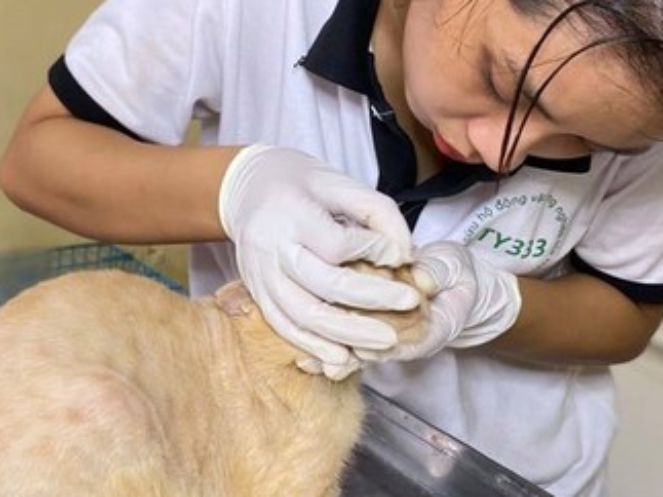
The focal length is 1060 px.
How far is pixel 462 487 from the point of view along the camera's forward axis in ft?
3.18

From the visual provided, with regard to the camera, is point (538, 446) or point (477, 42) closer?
point (477, 42)

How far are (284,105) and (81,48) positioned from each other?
0.21 m

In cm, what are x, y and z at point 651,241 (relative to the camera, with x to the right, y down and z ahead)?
(33, -1, 111)

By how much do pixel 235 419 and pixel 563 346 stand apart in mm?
375

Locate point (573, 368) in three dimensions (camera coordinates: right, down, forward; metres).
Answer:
(0.28, 0.14, 1.24)

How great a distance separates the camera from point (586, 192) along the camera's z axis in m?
1.07

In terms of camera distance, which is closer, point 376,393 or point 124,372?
point 124,372

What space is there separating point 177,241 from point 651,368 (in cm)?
138

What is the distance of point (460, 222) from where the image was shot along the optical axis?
41.3 inches

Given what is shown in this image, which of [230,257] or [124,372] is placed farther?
[230,257]

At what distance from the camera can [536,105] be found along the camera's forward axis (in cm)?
76

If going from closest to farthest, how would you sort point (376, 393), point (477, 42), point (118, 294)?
point (477, 42) → point (118, 294) → point (376, 393)

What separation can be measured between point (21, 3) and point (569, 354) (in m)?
1.16

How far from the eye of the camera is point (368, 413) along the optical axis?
1033 mm

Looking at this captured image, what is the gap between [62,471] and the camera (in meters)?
0.81

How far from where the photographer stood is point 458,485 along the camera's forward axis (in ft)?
3.19

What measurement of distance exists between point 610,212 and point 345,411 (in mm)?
372

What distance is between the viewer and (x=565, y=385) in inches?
48.9

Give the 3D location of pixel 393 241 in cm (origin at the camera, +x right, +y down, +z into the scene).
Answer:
(5, -1, 84)

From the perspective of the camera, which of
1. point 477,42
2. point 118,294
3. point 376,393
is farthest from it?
point 376,393

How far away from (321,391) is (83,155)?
1.00 ft

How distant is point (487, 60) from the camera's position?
77cm
